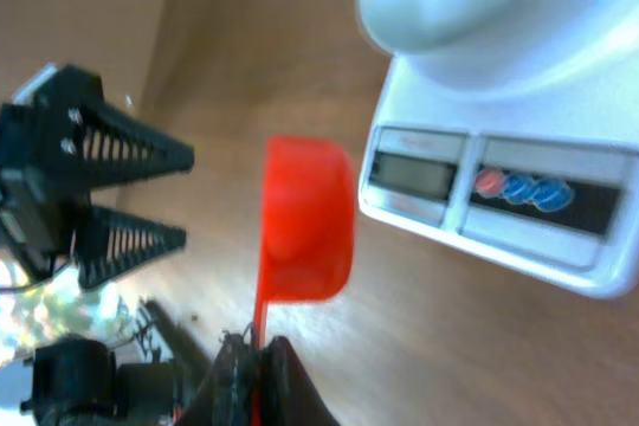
Q1. Judging by the image, how wide do you think the display at (415, 176) is, in centimetres?
A1. ~2.2 cm

Q2. Order the scale and the display at (415, 176) by distance to the camera: which is closest?
A2. the scale

Q3. Any idea how far the scale at (505, 165) is from the display at (415, 176), in centimetres?
A3. ~5.3 cm

